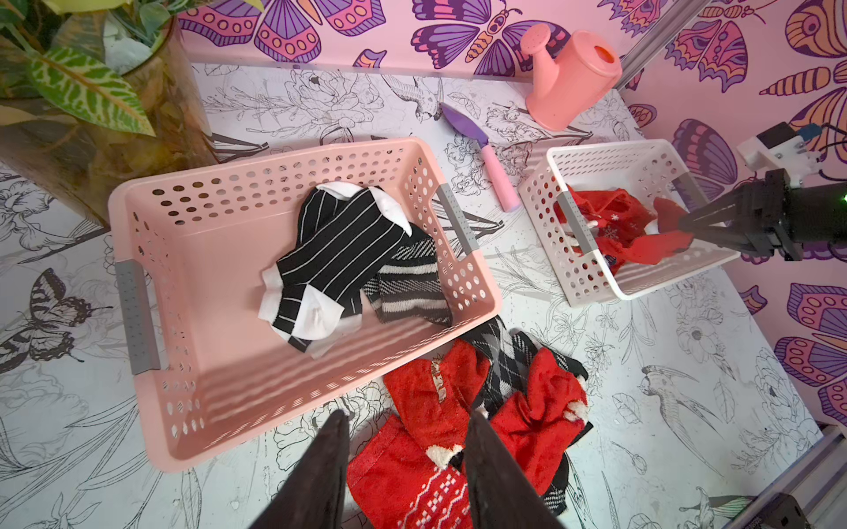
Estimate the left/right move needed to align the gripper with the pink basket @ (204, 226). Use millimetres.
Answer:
216 millimetres to the left
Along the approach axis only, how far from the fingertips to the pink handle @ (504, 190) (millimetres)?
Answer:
378 millimetres
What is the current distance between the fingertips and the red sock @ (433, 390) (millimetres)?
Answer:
195 millimetres
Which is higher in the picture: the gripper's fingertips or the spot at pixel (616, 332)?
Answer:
The spot at pixel (616, 332)
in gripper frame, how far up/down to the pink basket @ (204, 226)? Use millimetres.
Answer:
25 millimetres down
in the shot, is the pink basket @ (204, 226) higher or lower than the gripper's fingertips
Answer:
Higher
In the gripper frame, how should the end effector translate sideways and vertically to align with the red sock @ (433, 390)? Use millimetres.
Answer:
23 millimetres to the right, 140 millimetres down
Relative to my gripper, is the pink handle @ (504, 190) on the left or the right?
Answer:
Right
